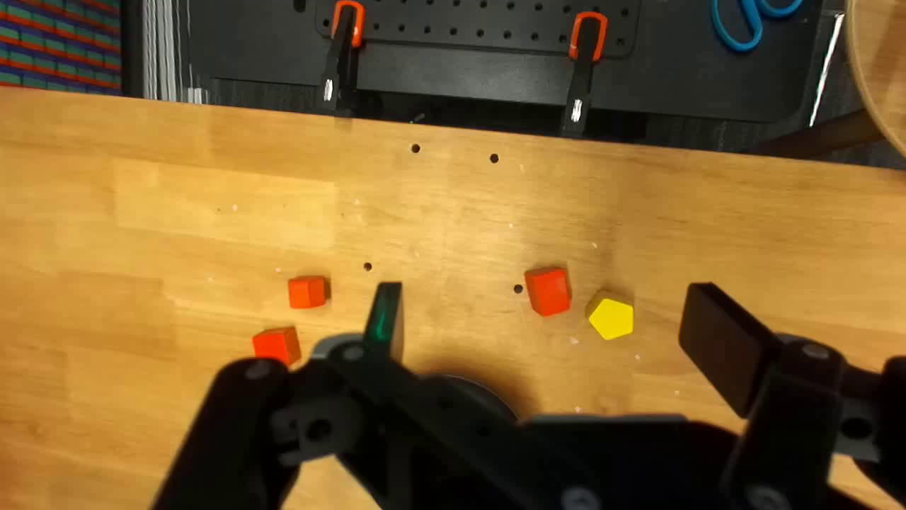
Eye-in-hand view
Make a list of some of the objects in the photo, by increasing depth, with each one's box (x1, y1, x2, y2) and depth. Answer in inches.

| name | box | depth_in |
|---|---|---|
| yellow pentagonal block | [588, 298, 633, 340] | 18.9 |
| red block | [524, 268, 571, 317] | 19.2 |
| red block | [288, 276, 326, 309] | 20.7 |

